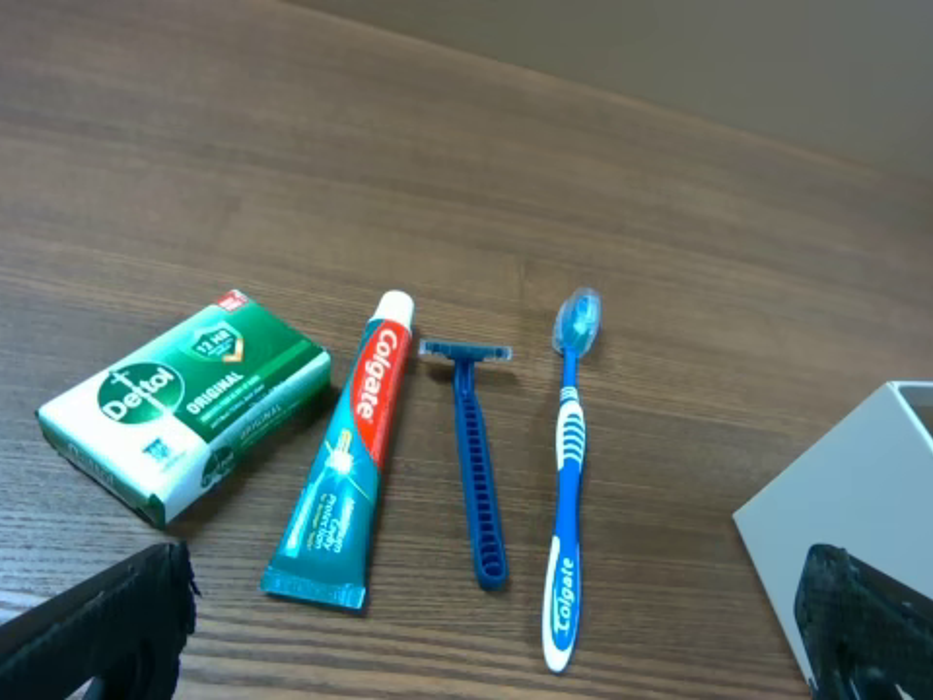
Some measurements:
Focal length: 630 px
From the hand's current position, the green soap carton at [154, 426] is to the left.
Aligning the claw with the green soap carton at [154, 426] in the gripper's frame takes 117 mm left and 45 mm down.
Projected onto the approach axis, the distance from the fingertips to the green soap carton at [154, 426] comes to 109 mm.
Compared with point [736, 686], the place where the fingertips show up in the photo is higher.
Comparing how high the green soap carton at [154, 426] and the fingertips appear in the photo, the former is higher.
